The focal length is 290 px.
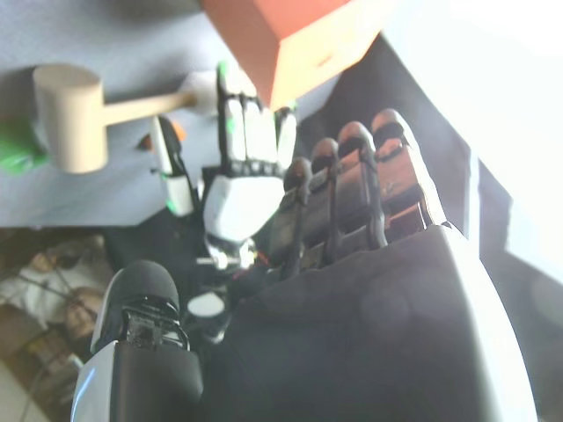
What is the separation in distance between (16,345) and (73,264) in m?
1.059

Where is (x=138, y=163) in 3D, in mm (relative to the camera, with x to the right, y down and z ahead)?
(-246, -92, 438)

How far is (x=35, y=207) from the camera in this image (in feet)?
1.183

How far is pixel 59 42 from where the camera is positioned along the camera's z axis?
0.627 feet

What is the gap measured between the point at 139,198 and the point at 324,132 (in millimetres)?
549

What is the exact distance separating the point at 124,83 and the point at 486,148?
1.937 feet

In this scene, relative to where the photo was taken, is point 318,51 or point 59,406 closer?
point 318,51

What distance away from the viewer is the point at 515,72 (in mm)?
438

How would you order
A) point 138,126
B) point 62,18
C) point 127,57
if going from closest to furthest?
point 62,18 → point 127,57 → point 138,126

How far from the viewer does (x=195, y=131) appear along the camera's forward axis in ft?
1.495

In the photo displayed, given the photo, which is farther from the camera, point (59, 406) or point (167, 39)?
point (59, 406)

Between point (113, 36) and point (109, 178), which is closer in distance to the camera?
point (113, 36)

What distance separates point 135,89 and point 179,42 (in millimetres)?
64

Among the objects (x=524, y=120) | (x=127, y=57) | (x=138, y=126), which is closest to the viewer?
(x=127, y=57)

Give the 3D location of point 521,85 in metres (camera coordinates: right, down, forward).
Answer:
(0.342, -0.216, 0.444)

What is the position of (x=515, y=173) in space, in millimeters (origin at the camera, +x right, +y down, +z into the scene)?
(402, -95, 538)

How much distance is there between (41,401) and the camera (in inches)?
64.82

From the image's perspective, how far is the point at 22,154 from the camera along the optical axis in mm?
220

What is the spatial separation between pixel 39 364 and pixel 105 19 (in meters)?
2.268

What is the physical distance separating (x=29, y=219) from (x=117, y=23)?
320 mm

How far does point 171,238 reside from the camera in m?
0.780

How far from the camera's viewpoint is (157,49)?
0.253 m

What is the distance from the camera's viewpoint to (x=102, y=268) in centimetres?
114.9
